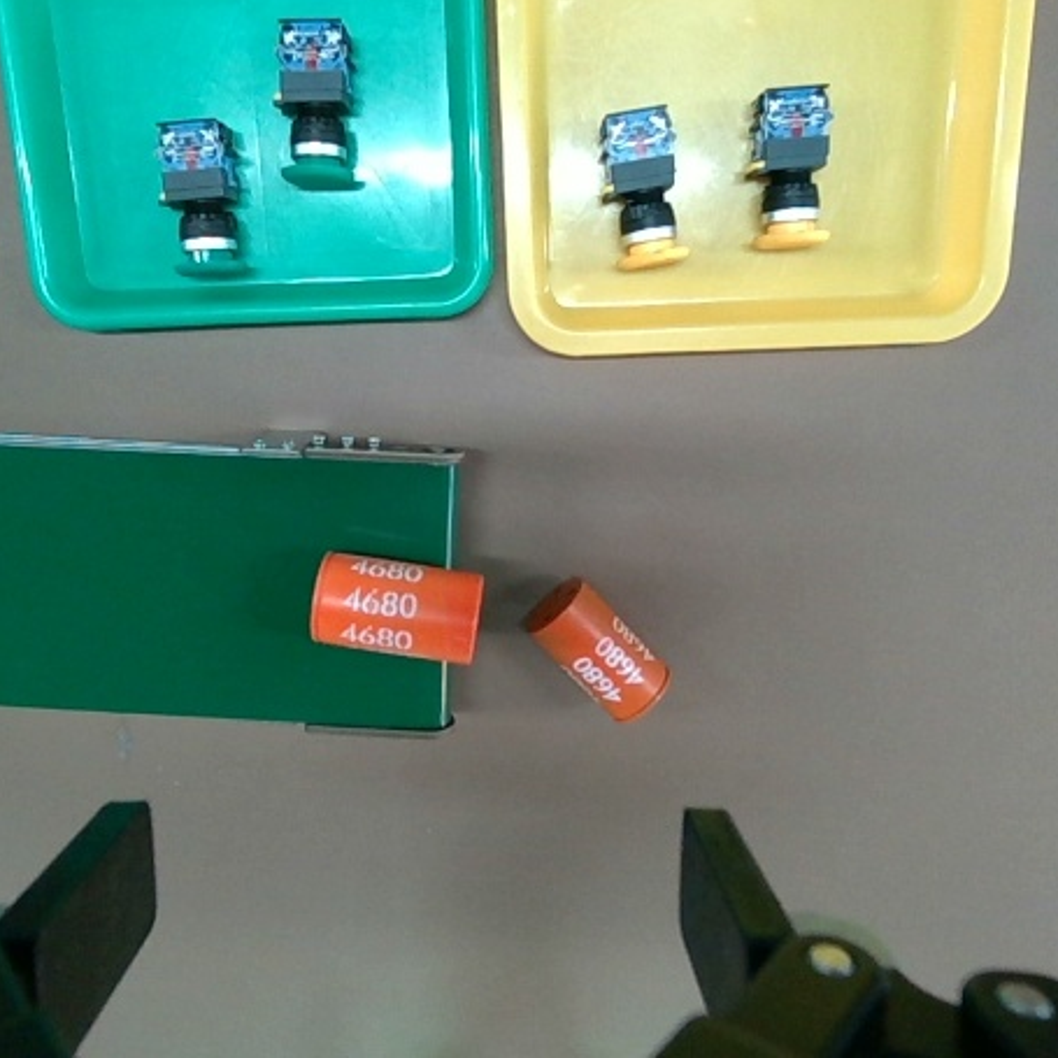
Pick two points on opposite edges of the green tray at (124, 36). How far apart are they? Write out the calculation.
True size: about 25.2 cm
Opposite edges: (14, 137), (488, 121)
Apparent size = sqrt((488 - 14)^2 + (137 - 121)^2) = 474 px
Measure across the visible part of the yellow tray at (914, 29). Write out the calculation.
True size: about 26.4 cm
Opposite edges: (505, 148), (1019, 148)
Apparent size = 1019 - 505 = 514 px
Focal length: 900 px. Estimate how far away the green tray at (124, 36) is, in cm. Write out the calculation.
Distance from the camera = focal length * true size / apparent size = 900 * 25.2 / 474 = 47.8 cm
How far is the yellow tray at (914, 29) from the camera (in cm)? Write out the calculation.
Distance from the camera = focal length * true size / apparent size = 900 * 26.4 / 514 = 46.2 cm
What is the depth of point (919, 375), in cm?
51.1
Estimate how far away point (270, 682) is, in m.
0.49
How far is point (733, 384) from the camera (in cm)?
51.5
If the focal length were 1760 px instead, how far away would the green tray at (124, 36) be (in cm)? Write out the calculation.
Distance from the camera = focal length * true size / apparent size = 1760 * 25.2 / 474 = 93.6 cm
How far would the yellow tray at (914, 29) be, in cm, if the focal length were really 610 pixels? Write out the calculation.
Distance from the camera = focal length * true size / apparent size = 610 * 26.4 / 514 = 31.3 cm
